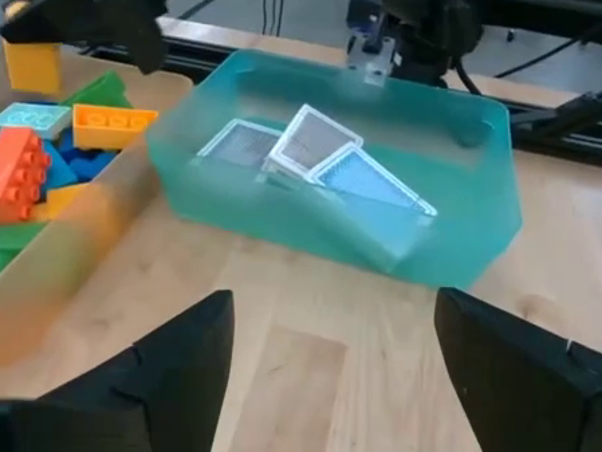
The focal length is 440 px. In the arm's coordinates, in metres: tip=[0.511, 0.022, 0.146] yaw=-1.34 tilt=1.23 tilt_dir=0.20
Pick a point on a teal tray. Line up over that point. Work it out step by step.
Teal tray: pixel (490, 183)
Spot straight below the gripper: below the picture
Error right in the picture: about 0.150 m
Error up in the picture: about 0.205 m
Picture right, in the arm's axes = (cos(yaw), sin(yaw)) = (cos(-1.34), sin(-1.34)) = (0.229, -0.973)
Picture up, in the arm's axes = (-sin(yaw), cos(yaw)) = (0.973, 0.229)
Move = error right * picture right + error up * picture up = 0.150 * (0.229, -0.973) + 0.205 * (0.973, 0.229) = (0.234, -0.099) m
Goal = tip + move = (0.511, 0.022) + (0.234, -0.099) = (0.745, -0.077) m
Length of the move = sqrt(0.234^2 + (-0.099)^2) = 0.254 m
Lined up before moving (within 0.02 m)? 0.254 >= 0.02, so no
